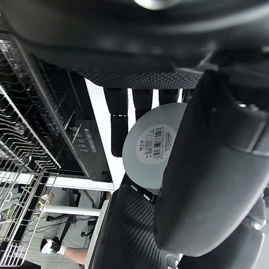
Q: Please determine whether the barcode sticker seen at [157, 141] is closer to the camera than the point at [160, 192].
A: No.
Q: Measure the straight-line distance from the barcode sticker seen at [157, 141] to the point at [252, 50]. Answer in centimeters.
A: 8.6
Q: Which object lies further away from the lens, the point at [43, 140] or the point at [159, 77]?
A: point at [43, 140]
Q: Report the depth value at the point at [63, 153]. Answer in centimeters.
A: 59.2
Q: Distance, the point at [160, 192] to the point at [232, 73] in centimeters?
A: 5.6
Q: For this image, determine the depth of the point at [252, 50]. Answer in centimeters.
A: 4.0
